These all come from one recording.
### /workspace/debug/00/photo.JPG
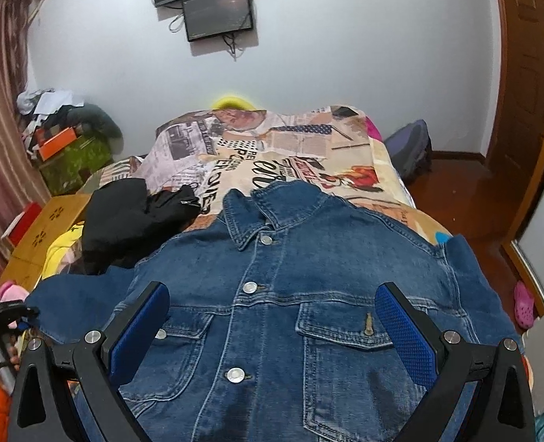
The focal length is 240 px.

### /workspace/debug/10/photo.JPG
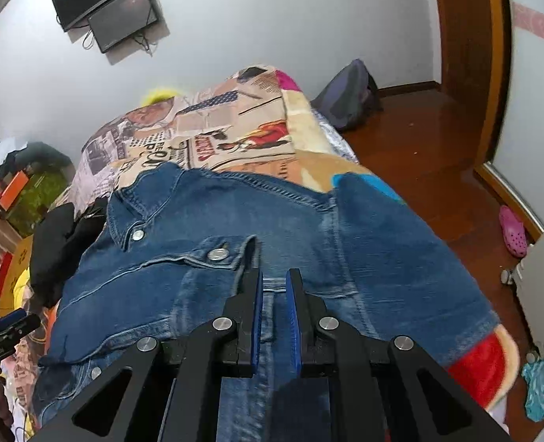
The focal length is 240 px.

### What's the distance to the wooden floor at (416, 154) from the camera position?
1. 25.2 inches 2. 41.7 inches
2

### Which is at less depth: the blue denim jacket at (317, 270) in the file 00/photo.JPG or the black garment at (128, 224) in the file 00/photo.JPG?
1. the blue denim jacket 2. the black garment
1

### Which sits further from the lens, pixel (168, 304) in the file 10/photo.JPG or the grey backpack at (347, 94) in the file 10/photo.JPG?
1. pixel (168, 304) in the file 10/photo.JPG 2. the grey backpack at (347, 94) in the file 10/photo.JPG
2

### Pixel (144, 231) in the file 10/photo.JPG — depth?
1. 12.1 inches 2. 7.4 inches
1

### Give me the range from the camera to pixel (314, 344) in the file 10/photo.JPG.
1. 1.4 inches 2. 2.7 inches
2

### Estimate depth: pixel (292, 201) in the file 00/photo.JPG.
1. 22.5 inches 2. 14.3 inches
2

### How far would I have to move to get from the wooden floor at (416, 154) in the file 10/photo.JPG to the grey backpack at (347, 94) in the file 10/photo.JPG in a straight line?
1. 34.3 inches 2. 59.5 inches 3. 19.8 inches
3

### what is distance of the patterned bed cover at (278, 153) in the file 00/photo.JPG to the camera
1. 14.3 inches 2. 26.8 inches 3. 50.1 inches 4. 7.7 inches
2

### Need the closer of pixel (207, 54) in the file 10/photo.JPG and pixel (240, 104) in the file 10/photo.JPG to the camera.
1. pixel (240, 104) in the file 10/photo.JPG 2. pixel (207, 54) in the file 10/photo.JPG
1

